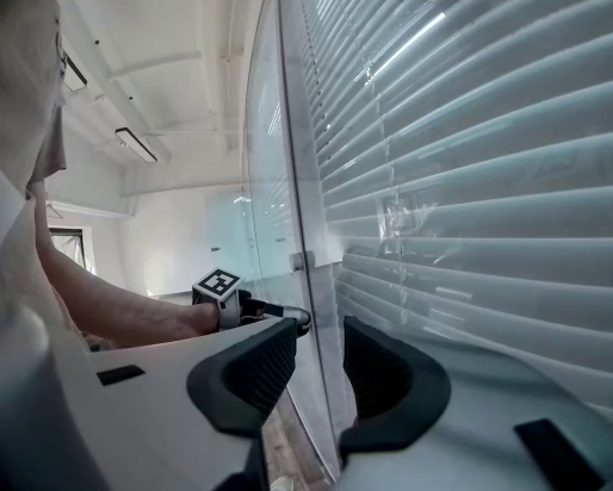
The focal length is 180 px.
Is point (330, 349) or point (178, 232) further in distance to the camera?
point (178, 232)

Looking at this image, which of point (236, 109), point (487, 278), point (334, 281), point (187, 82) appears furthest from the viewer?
point (236, 109)

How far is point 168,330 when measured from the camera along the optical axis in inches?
8.47

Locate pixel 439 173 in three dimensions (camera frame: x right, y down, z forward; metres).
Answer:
(0.088, -0.047, 0.096)

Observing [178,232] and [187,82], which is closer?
[187,82]

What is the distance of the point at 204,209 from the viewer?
4006 mm

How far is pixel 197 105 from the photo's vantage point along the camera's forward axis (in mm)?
2355

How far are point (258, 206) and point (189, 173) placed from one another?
4.18 meters

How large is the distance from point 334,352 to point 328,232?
0.21m

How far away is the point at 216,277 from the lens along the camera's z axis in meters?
0.30

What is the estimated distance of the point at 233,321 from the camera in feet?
0.82

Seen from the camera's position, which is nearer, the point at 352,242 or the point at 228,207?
the point at 352,242

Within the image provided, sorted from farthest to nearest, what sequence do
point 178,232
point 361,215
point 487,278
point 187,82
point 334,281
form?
point 178,232 > point 187,82 > point 334,281 > point 361,215 > point 487,278

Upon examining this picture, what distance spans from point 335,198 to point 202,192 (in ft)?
15.48

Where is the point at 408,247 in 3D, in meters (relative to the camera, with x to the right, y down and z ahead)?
(0.084, 0.003, 0.136)

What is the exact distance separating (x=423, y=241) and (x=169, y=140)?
16.198ft

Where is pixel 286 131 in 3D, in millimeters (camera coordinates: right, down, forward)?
(-38, -202, 285)

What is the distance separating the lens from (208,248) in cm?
400.6

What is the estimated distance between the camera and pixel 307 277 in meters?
0.31

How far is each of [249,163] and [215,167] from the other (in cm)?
362.3

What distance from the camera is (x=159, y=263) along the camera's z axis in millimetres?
3669

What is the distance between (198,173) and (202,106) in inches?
73.17

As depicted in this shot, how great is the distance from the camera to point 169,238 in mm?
3758
